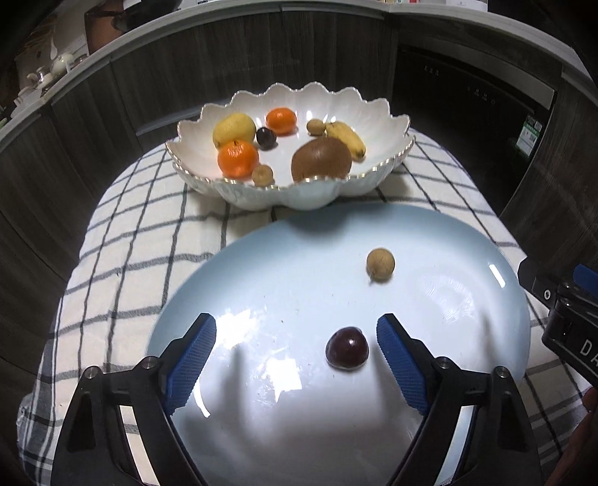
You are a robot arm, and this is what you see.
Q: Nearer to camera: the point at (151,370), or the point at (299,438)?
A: The point at (151,370).
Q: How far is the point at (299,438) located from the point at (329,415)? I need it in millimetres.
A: Approximately 24 mm.
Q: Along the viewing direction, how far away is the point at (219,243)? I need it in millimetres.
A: Approximately 209 mm.
